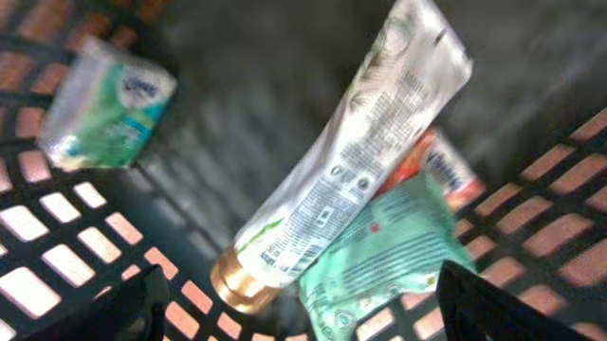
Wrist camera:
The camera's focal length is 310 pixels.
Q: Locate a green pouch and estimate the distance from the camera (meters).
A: (388, 256), 0.173 m
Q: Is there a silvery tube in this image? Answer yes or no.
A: Yes
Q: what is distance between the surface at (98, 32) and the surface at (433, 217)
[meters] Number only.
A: 0.215
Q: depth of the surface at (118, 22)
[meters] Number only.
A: 0.179
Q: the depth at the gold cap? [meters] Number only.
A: 0.187
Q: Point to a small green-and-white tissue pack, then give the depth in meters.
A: (105, 105), 0.180 m
